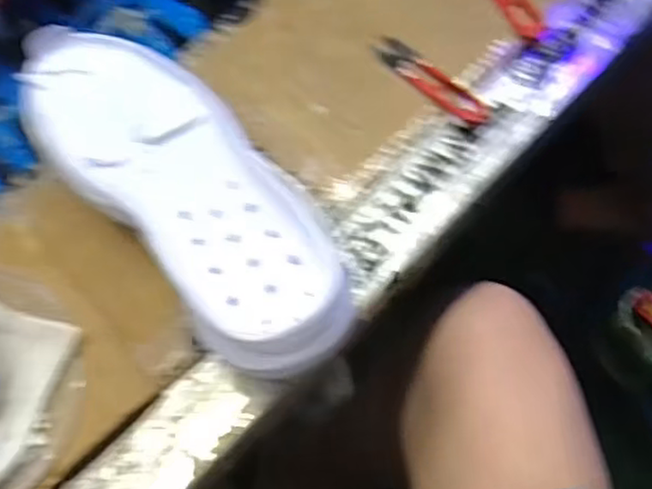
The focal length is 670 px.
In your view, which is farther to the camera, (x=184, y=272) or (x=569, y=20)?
(x=569, y=20)

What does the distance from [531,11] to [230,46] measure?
0.721 ft

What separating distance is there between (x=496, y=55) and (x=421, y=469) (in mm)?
301

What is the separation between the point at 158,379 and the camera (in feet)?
1.27

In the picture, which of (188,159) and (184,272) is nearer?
(184,272)

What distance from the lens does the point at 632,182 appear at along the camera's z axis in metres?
1.08

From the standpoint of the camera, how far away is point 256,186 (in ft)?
1.24

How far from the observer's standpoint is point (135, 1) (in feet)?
1.86

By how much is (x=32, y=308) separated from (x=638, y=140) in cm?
95.9

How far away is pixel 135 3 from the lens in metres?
0.57

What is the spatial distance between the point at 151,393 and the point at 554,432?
0.26m

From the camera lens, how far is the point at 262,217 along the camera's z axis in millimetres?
367

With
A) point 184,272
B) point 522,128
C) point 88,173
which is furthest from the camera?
point 522,128

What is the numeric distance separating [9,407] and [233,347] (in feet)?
0.45

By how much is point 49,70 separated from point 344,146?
190 millimetres

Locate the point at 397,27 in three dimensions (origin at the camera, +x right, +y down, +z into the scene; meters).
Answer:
(0.053, -0.160, 0.498)

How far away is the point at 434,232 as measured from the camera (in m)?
0.42

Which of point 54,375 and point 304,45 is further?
point 304,45

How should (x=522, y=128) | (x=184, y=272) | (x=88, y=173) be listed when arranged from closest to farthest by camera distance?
(x=184, y=272), (x=88, y=173), (x=522, y=128)

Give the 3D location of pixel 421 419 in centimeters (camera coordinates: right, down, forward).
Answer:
(6.9, 12.6, 48.6)

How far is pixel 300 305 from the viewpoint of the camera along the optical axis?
34.2 centimetres

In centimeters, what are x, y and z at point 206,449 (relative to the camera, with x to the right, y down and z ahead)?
(-6.6, 11.3, 37.1)

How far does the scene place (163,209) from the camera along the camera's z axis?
37.2cm
